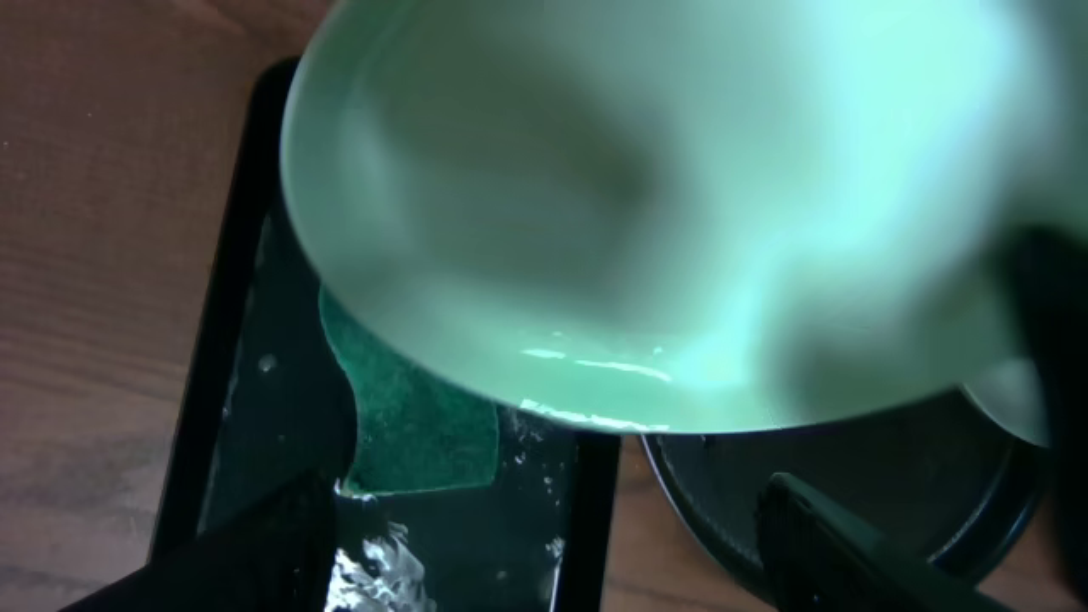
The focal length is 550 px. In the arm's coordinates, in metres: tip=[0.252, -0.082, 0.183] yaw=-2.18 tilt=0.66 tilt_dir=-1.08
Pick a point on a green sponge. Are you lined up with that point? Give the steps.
Green sponge: pixel (429, 425)
Where the gripper would land if lowered straight down: (423, 418)
Gap right in the image ≈ 0.003 m
Gap up in the image ≈ -0.003 m
Image right, in the arm's axes = (cos(yaw), sin(yaw)) = (cos(-2.18), sin(-2.18)) = (-0.572, -0.820)
Image up, in the arm's axes = (-sin(yaw), cos(yaw)) = (0.820, -0.572)
Move = gap right × image right + gap up × image up = 0.003 × (-0.572, -0.820) + (-0.003) × (0.820, -0.572) = (-0.004, -0.001) m
Goal = tip + move = (0.252, -0.082) + (-0.004, -0.001) = (0.248, -0.083) m
Length of the move = √((-0.004)² + (-0.001)²) = 0.004 m
Lined up (within 0.02 m)? 0.004 < 0.02, so yes
